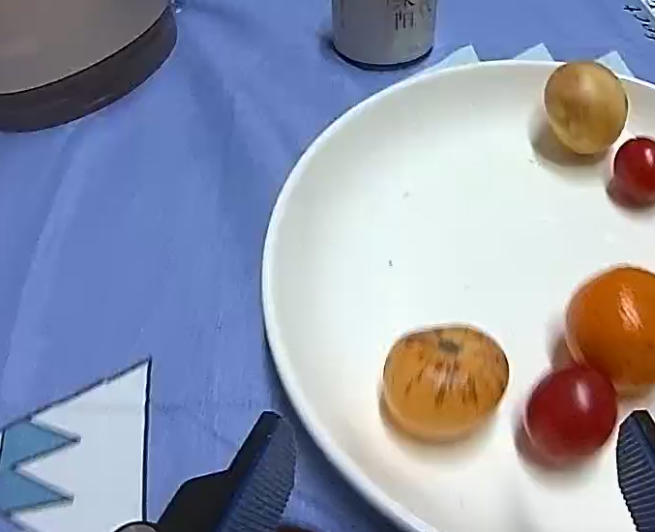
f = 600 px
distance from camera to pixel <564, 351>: 216 mm.
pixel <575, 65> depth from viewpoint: 255 mm.
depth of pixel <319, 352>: 204 mm.
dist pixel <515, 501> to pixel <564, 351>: 67 mm.
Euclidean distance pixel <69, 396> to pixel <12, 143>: 195 mm.
